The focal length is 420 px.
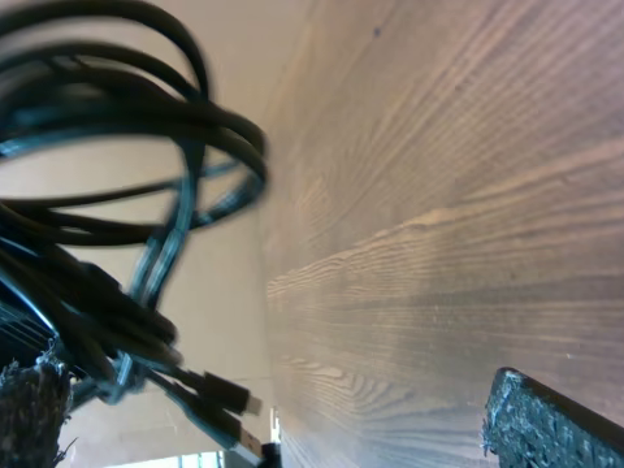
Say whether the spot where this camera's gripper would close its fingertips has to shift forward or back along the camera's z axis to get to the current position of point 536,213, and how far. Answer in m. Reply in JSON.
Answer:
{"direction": "forward", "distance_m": 0.183}

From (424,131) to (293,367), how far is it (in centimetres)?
58.4

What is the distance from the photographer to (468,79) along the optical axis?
330 millimetres

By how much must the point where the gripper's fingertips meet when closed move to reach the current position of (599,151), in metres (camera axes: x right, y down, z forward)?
(0.162, -0.079, 0.142)

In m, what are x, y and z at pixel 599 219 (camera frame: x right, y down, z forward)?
(0.156, -0.008, 0.239)

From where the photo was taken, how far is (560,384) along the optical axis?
0.267 metres

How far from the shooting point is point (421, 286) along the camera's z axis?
402 millimetres

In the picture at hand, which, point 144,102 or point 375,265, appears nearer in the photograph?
point 144,102

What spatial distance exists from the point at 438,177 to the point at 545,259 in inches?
4.83

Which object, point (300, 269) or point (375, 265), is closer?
point (375, 265)

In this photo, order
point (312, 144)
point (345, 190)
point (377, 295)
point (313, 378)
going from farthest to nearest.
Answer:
point (313, 378) > point (312, 144) > point (345, 190) > point (377, 295)

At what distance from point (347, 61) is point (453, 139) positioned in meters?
0.238

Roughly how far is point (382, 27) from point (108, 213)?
2.661 feet

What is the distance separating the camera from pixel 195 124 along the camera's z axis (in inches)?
3.64

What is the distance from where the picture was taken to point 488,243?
31.9 cm

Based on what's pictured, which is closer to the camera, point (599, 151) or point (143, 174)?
point (599, 151)

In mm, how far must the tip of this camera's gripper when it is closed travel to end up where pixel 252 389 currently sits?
969

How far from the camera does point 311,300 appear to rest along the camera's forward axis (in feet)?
2.313

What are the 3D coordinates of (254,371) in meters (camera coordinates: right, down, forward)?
(-0.139, 0.326, 0.999)

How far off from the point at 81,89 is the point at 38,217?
0.044 m

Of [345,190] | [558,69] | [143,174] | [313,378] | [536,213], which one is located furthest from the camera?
[143,174]

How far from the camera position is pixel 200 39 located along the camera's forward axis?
2.278 ft

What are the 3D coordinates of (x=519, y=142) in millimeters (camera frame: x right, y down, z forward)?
(137, -61, 288)

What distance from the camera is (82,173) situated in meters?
1.006

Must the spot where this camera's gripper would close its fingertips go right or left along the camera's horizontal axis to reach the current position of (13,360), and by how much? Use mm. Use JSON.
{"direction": "left", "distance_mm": 103}

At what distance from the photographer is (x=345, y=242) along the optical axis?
564 millimetres

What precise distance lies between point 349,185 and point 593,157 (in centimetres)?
32.1
